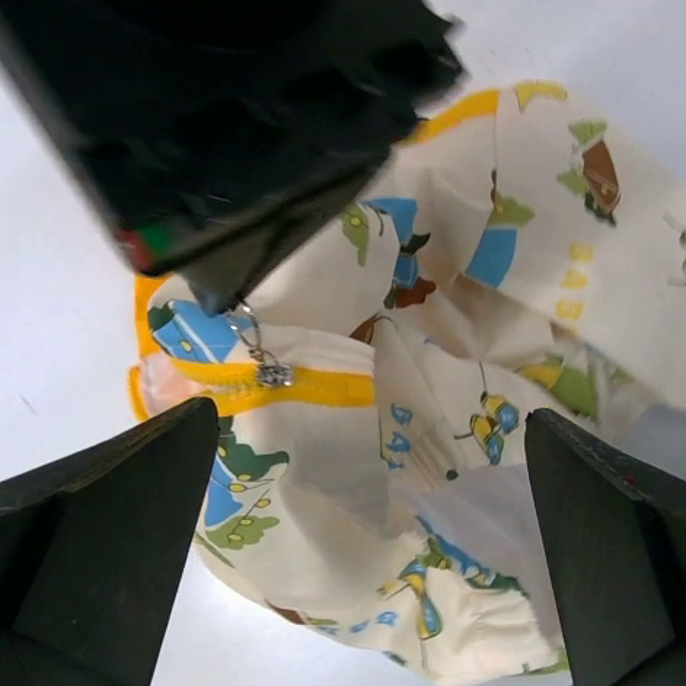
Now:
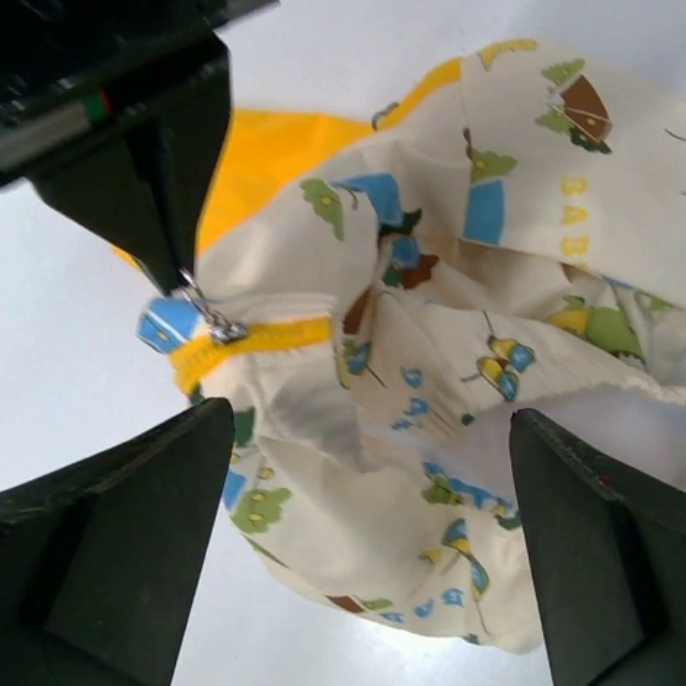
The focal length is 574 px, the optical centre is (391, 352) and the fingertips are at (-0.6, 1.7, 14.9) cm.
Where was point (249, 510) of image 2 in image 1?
[232, 530]
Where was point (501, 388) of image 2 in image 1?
[488, 450]
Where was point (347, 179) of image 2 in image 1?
[376, 199]
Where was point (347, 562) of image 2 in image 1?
[309, 587]
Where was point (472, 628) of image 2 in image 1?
[400, 650]
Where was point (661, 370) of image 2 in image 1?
[610, 436]
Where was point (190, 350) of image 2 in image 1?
[217, 371]
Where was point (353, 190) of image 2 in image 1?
[380, 211]
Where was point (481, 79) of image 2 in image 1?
[515, 120]
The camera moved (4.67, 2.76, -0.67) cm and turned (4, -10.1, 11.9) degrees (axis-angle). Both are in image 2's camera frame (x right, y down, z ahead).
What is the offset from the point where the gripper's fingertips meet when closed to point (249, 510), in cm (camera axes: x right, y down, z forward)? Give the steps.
Match in image 1: (232, 530)
Lens distortion: small
Corrected for the turn = (232, 530) rotated by (-4, 10.1, -11.9) degrees = (377, 588)
Shift in x = 377 − 249 = 128 px
Pixels from centre = 377 − 391 = -14 px
Depth = (focal length × move right − pixels from centre × move ahead) / shift = (574 × 4.67 − (-14) × (-0.67)) / 128 = (2680.58 − 9.38) / 128 = 2671.2 / 128 = 20.9 cm
Right of the camera = (x − centre x) × depth / focal length = (249 − 391) × 20.9 / 574 = -5.2 cm
Down from the camera = (y − centre y) × depth / focal length = (510 − 352) × 20.9 / 574 = 5.8 cm
Offset = (right, down, depth) − fingertips = (-5.2, 5.8, 20.9) − (-0.6, 1.7, 14.9) = (-4.6, 4.1, 6.0) cm
Is that point where the fingertips would close? no
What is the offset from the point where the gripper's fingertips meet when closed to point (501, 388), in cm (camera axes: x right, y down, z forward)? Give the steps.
Match in image 1: (488, 450)
Lens distortion: small
Corrected for the turn = (488, 450) rotated by (-4, 10.1, -11.9) degrees = (622, 463)
Shift in x = 622 − 501 = 121 px
Pixels from centre = 622 − 391 = 231 px
Depth = (focal length × move right − pixels from centre × move ahead) / shift = (574 × 4.67 − 231 × (-0.67)) / 121 = (2680.58 − (-154.77)) / 121 = 2835.35 / 121 = 23.4 cm
Right of the camera = (x − centre x) × depth / focal length = (501 − 391) × 23.4 / 574 = 4.5 cm
Down from the camera = (y − centre y) × depth / focal length = (388 − 352) × 23.4 / 574 = 1.5 cm
Offset = (right, down, depth) − fingertips = (4.5, 1.5, 23.4) − (-0.6, 1.7, 14.9) = (5.1, -0.2, 8.5) cm
Is that point where the fingertips would close? no
